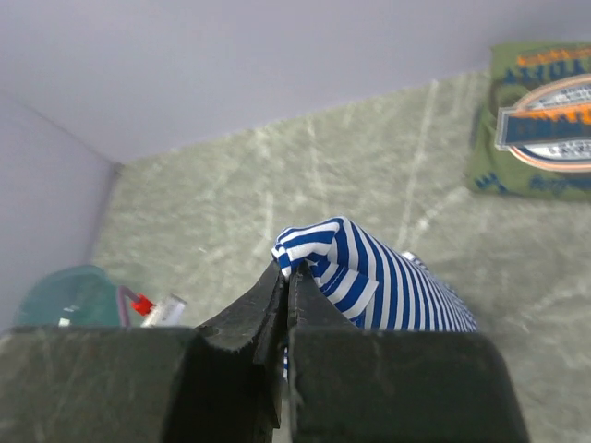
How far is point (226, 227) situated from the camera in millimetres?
693

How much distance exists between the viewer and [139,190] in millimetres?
860

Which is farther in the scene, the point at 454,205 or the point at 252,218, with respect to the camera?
the point at 252,218

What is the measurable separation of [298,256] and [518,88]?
20.55 inches

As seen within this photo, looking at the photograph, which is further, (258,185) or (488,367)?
(258,185)

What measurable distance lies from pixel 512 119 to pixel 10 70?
0.883 metres

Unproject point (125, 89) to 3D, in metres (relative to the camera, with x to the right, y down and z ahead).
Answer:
(-0.351, -0.258, 0.710)

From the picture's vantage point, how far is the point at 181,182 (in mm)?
807

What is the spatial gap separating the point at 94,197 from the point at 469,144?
2.845 feet

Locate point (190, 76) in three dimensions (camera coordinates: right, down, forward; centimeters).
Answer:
(-20.7, -26.5, 66.5)

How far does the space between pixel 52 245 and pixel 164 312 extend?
56.5 cm

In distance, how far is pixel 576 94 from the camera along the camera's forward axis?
0.468 m

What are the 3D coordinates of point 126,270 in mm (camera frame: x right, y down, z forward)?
(-373, 109, 764)

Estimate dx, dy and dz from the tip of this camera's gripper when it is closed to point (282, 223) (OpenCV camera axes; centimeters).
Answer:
(-3.2, -1.1, 49.4)

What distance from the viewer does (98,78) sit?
0.688m

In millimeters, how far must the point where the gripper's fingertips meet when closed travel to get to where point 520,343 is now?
400

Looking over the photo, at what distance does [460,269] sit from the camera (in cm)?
48.5

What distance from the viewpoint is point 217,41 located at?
1.942 ft

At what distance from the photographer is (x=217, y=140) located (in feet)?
2.669

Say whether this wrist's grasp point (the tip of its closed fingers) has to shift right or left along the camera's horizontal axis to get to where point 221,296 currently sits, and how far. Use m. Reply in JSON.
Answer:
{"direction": "left", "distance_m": 0.138}

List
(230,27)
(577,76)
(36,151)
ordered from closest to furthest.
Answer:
(577,76) < (230,27) < (36,151)

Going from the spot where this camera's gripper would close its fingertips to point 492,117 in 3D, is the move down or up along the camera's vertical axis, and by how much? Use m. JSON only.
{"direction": "up", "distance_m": 0.165}

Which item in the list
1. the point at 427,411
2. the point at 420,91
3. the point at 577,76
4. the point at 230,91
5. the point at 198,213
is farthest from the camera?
the point at 198,213

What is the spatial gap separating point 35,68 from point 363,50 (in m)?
0.612

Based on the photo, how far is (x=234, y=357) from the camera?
0.044 metres

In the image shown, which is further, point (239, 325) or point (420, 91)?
point (420, 91)

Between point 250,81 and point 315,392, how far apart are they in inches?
27.60
